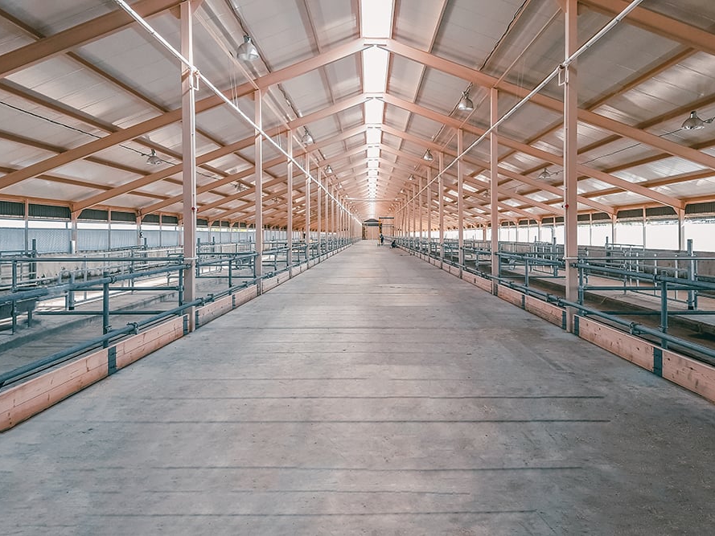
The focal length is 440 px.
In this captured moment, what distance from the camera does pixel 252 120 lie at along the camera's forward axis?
16002 millimetres

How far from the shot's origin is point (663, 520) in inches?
86.8

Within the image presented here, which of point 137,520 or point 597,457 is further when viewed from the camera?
point 597,457

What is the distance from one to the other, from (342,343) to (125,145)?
562 inches

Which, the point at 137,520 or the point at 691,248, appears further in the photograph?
the point at 691,248

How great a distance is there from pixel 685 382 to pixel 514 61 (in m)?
9.12

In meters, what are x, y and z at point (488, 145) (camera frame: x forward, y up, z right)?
(18.88, 5.30, 5.65)

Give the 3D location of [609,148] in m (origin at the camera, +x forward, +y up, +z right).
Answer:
(16.50, 4.52, 9.49)

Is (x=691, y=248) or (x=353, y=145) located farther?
(x=353, y=145)

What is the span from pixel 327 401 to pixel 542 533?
2.12 meters

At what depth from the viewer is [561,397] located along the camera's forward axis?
13.0 ft

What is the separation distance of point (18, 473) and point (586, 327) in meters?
6.43

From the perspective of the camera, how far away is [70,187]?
19.2 meters

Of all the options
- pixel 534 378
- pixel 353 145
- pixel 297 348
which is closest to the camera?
pixel 534 378

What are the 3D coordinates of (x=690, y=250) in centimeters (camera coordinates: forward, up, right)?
(1149, 46, 875)

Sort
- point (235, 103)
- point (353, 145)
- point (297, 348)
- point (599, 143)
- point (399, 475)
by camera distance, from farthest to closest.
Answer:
point (353, 145) > point (599, 143) > point (235, 103) > point (297, 348) > point (399, 475)

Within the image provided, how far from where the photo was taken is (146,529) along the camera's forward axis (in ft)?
7.06

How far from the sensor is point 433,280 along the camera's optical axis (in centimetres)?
1489

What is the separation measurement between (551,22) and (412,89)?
22.7 ft

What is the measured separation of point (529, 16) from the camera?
8999 millimetres

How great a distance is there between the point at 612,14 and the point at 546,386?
6.87m

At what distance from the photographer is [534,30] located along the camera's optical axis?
9.45 metres

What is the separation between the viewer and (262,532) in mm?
2125
